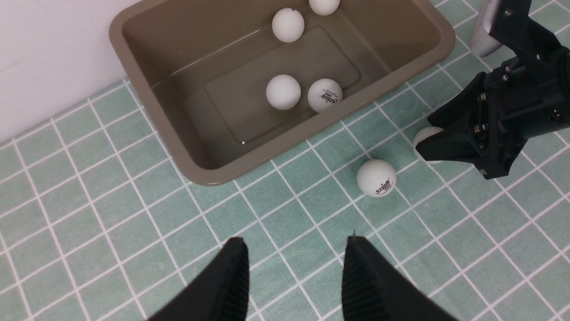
viewer distance to the ball seen at (376, 179) = 41 cm
required jaw opening for the ball seen at (376, 179) = 4 cm
